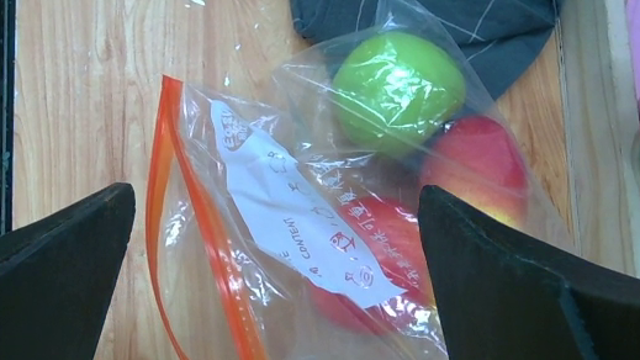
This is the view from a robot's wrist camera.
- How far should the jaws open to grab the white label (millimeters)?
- The white label: about 38 mm.
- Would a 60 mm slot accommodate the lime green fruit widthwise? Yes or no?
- no
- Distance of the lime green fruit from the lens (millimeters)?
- Depth: 271 mm.
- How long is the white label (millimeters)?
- Roughly 120 mm at its longest.
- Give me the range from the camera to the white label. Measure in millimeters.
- 241 mm or so.
